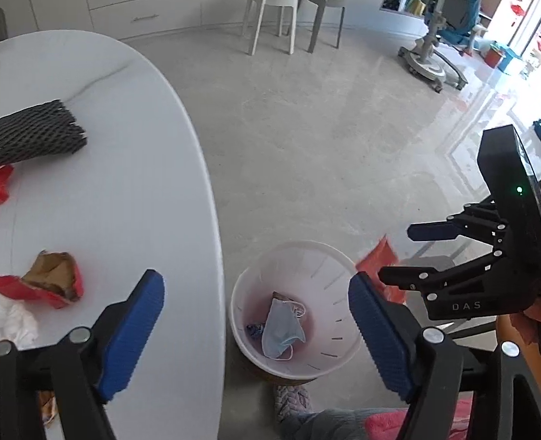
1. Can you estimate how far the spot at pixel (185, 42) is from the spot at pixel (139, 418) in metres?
2.12 m.
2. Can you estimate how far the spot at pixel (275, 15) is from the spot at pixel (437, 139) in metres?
1.45 m.
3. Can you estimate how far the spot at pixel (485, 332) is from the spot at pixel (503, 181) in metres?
0.91 m.
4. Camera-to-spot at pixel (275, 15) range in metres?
1.79 m.
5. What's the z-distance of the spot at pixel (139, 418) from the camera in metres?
0.19 m.
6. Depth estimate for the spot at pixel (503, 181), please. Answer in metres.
0.13 m.
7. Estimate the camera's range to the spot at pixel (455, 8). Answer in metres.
1.35 m.
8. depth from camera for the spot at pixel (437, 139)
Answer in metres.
1.63 m.
